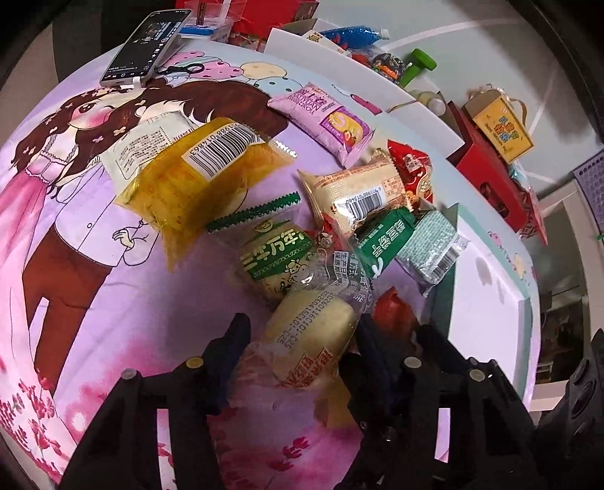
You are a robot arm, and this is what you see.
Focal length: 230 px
Work out how far the point at [228, 202] is from the camera's viewpoint. Reply in plain English.

Depth: 151 millimeters.

How far does the camera sit from the pale bun packet near [309, 339]? Reply in plain English.

I'd estimate 95 millimeters.

How far off is the point at [344, 102] from whoever took this picture? Reply in plain English.

The depth is 259 millimeters.

So how far away from us is the point at [481, 251] in this picture? Reply in plain English.

268 millimeters.

So how far away from us is the point at [127, 115] in this picture? Reply in plain English.

About 138 millimeters.

How far from the point at [224, 194] is the pale bun packet near [309, 339]? Reply in plain English.

Straight line: 100 millimeters.

